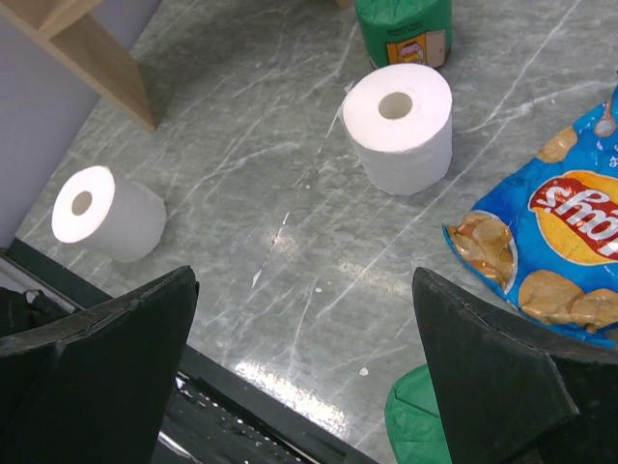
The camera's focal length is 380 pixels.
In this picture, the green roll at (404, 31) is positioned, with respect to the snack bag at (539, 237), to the left.
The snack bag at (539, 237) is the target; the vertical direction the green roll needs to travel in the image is down.
